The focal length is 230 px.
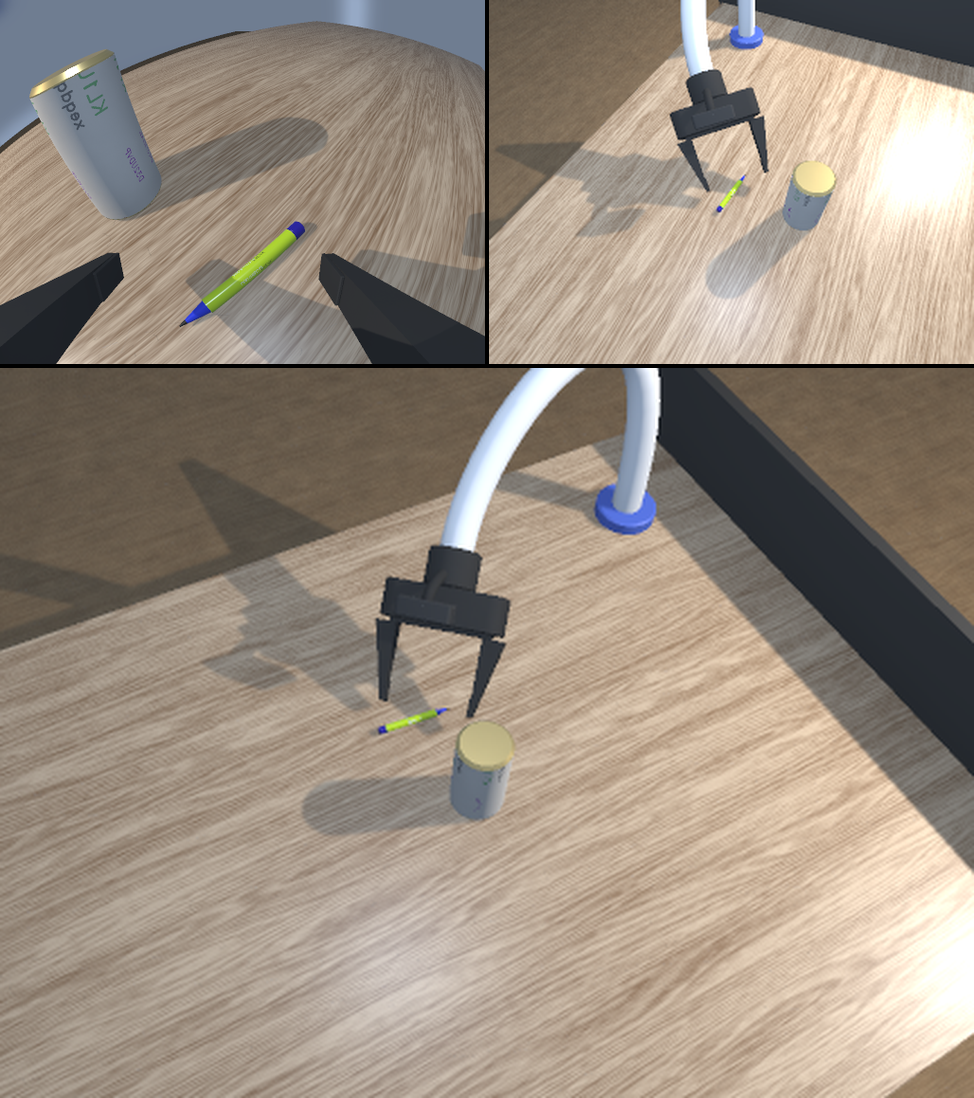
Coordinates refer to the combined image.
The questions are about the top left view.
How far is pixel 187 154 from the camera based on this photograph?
226mm

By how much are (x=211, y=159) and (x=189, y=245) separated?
9.3cm

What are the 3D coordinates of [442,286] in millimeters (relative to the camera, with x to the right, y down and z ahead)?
(129, 68, 100)

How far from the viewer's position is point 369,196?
16.2cm

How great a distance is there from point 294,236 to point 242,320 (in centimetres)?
5.9

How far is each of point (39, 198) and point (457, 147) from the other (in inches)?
20.23

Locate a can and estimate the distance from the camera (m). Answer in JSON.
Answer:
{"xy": [99, 134], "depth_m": 0.122}

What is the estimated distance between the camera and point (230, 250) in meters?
0.146

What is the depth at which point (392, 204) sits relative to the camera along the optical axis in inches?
6.04

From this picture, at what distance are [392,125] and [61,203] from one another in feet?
1.269

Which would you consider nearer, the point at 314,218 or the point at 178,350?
the point at 178,350

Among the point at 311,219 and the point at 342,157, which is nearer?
the point at 311,219

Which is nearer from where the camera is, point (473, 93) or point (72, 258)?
point (72, 258)

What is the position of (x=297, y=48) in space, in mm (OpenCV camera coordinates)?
(144, -345, 522)

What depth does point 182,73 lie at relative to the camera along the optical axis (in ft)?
1.469

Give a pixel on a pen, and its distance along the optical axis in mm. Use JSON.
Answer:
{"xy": [246, 273], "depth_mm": 123}

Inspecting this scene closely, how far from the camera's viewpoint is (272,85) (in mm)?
334

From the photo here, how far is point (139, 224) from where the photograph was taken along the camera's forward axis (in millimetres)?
167

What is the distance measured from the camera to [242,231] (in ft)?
0.507
